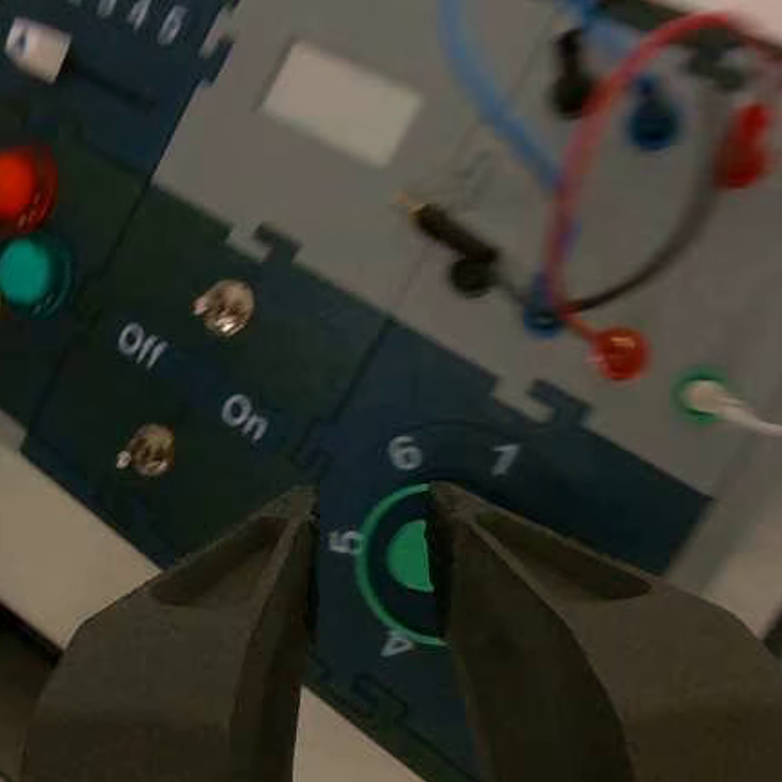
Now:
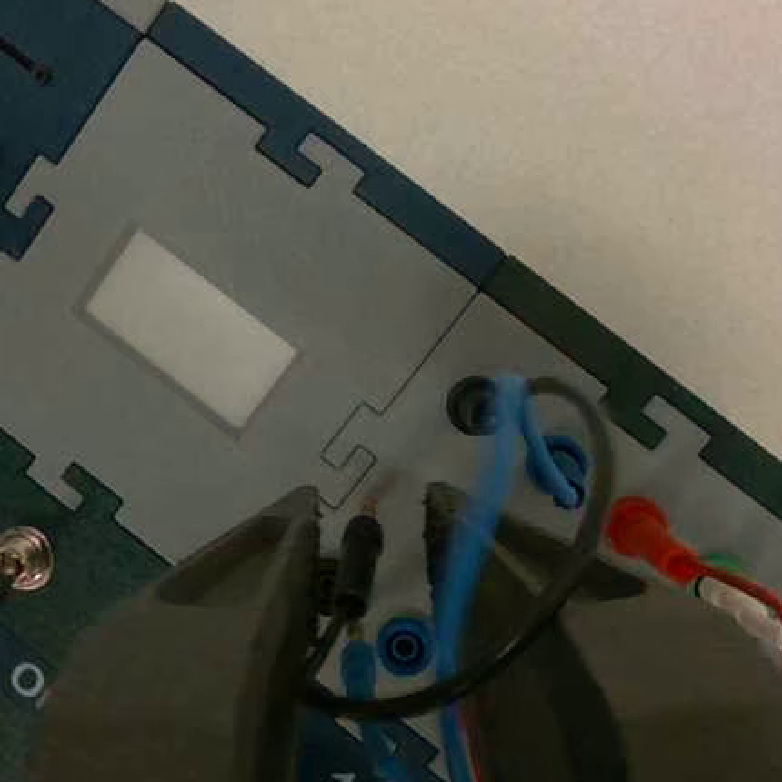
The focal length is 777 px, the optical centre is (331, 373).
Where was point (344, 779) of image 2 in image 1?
[507, 451]
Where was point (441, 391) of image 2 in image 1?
[542, 93]
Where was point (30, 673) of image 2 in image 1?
[236, 405]
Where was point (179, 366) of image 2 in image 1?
[334, 130]
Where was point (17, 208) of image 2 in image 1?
[209, 47]
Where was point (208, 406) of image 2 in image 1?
[359, 155]
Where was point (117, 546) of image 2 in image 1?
[297, 283]
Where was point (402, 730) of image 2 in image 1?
[556, 393]
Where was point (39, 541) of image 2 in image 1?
[239, 291]
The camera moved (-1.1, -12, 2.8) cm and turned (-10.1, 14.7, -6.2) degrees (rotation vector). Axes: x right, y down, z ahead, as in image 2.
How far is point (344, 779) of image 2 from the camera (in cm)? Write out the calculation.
In image 1: (507, 451)
Lens distortion: small
Without the rotation = (507, 451) rotated by (10.1, -14.7, 6.2) degrees = (303, 320)
Parallax in y = 320 - 779 = -459 px
Pixels from centre = 320 - 373 = -53 px
Depth = (focal length * move down - pixels from centre * move ahead) / parallax = (777 * (-12) - (-53) * 2.8) / (-459) = (-9324 - (-148.4)) / (-459) = -9175.6 / (-459) = 20.0 cm
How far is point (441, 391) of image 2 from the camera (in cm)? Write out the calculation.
In image 1: (542, 93)
Lens distortion: small
Without the rotation = (542, 93) rotated by (10.1, -14.7, 6.2) degrees = (383, -43)
Parallax in y = -43 - 391 = -434 px
Pixels from centre = -43 - 373 = -416 px
Depth = (focal length * move down - pixels from centre * move ahead) / parallax = (777 * (-12) - (-416) * 2.8) / (-434) = (-9324 - (-1164.8)) / (-434) = -8159.2 / (-434) = 18.8 cm
